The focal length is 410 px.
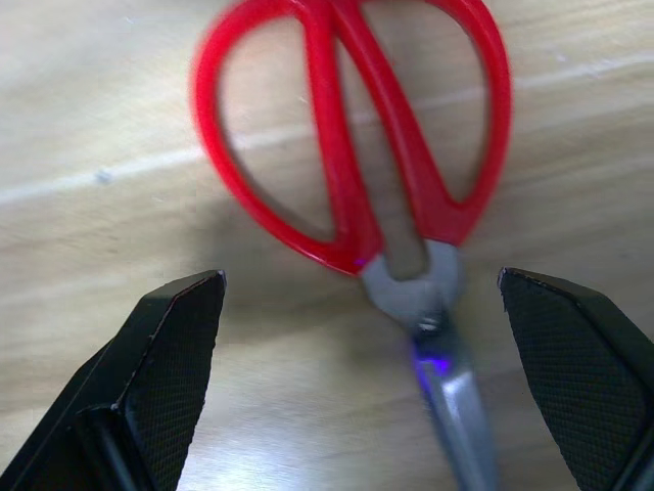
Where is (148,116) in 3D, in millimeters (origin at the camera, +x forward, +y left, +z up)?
(127, 56, 42)

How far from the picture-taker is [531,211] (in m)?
0.12

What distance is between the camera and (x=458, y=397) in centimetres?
11.6

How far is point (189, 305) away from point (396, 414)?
72 mm

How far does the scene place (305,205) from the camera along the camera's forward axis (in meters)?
0.12

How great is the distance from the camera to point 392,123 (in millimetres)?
121

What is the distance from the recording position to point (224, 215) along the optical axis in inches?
4.88

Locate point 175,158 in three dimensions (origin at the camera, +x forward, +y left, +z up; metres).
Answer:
(0.126, 0.047, 0.028)

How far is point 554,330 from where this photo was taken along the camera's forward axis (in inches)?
3.15

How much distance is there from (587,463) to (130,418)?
0.252 feet

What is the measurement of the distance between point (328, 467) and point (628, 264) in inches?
4.39

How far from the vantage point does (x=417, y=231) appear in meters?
0.12

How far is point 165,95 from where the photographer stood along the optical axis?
5.01 inches

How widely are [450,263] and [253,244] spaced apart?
60mm

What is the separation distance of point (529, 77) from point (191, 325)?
12.8cm

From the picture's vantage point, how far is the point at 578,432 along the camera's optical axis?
72mm

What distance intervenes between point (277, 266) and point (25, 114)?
0.09m

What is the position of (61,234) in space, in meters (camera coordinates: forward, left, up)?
(0.123, 0.081, 0.004)
